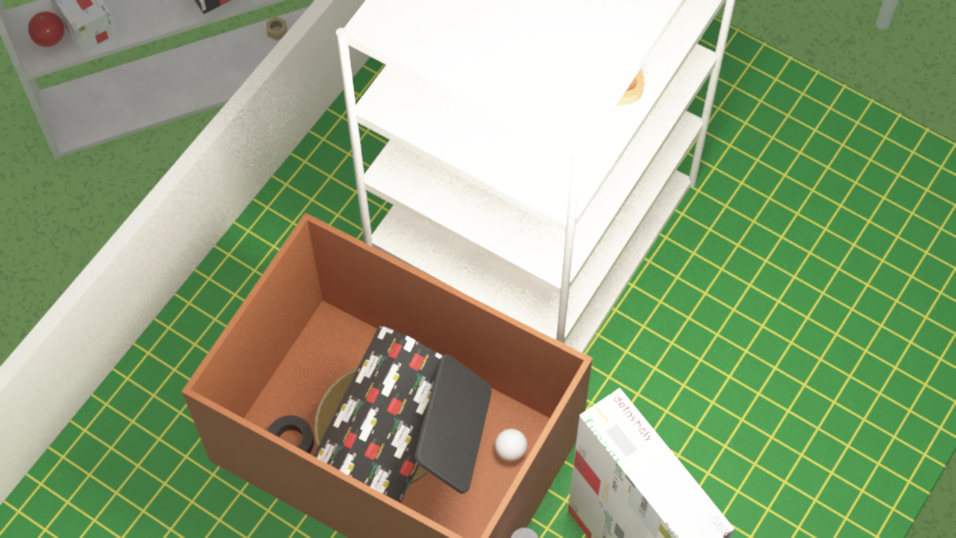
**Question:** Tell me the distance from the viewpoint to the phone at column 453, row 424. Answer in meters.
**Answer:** 1.95

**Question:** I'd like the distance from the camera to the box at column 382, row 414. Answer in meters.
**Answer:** 1.96

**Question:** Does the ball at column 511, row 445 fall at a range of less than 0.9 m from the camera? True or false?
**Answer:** false

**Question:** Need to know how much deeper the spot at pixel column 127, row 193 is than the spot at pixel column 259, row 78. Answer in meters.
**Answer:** 1.19

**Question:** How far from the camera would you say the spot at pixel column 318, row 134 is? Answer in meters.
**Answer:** 2.34

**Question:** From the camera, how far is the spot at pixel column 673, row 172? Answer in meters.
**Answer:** 2.13

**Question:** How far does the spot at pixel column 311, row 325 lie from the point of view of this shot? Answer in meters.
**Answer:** 2.21

